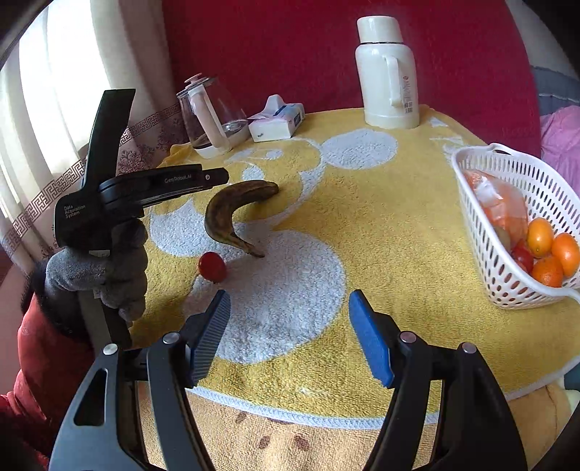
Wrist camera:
Is the width of the small red tomato at (212,266) under 7 centimeters? -> Yes
Hey, the place where the small red tomato at (212,266) is: how would the banana at (232,207) have to move to get there, in the camera's left/right, up/down and forward/back? In cm, please. Roughly is fine. -> Left by 1 centimeter, down by 6 centimeters, back by 4 centimeters
